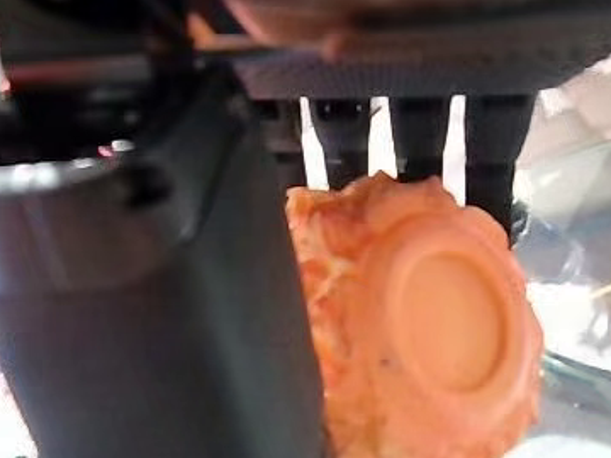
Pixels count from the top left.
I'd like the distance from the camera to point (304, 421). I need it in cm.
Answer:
The distance from the camera to point (304, 421) is 7.4 cm.
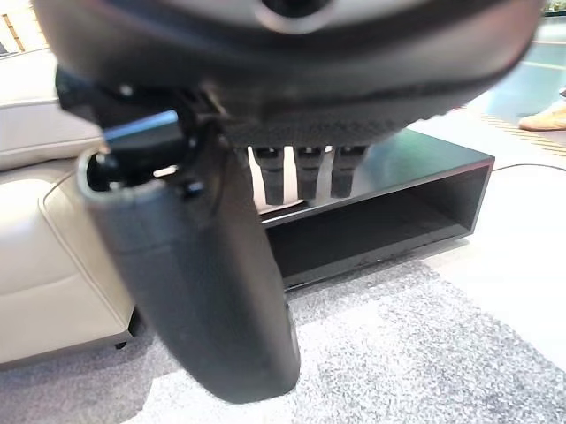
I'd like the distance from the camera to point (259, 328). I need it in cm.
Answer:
The distance from the camera to point (259, 328) is 7.4 cm.
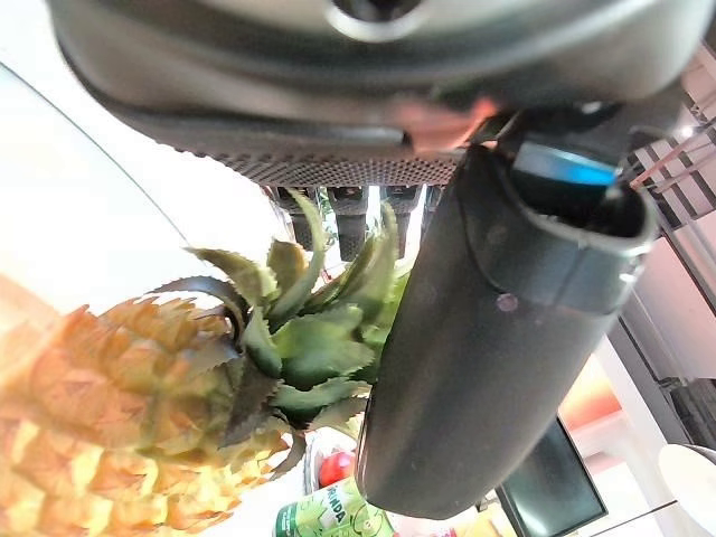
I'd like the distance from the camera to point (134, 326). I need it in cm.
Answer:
The distance from the camera to point (134, 326) is 9.5 cm.
